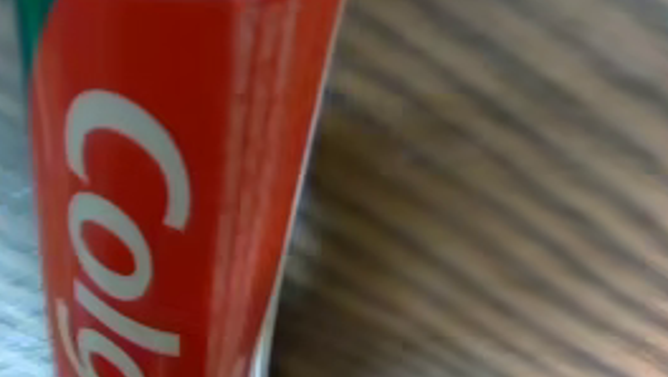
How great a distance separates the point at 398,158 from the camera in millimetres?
78

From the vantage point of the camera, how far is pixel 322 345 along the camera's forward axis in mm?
91

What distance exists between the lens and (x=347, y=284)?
86mm

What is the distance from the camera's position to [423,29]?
0.07 metres

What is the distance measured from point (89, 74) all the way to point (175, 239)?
1.3cm

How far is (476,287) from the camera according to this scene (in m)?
0.09

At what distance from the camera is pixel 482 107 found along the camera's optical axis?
75 millimetres

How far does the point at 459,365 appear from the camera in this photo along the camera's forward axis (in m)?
0.09

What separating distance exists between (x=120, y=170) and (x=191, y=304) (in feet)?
0.04

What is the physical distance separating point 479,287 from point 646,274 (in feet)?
0.05

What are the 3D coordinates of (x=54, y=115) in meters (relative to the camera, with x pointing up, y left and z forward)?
(0.005, 0.018, 0.051)

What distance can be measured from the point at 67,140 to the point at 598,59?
45 millimetres

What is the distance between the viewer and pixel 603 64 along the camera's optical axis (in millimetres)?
74

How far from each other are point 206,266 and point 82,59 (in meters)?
0.02

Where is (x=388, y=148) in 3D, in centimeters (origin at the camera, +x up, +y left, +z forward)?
(0.4, -0.5, 7.7)

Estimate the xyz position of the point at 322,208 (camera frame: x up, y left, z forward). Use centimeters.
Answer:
(-0.2, 0.1, 8.1)

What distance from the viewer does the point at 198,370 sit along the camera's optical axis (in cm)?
6.1

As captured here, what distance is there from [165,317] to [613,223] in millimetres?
46
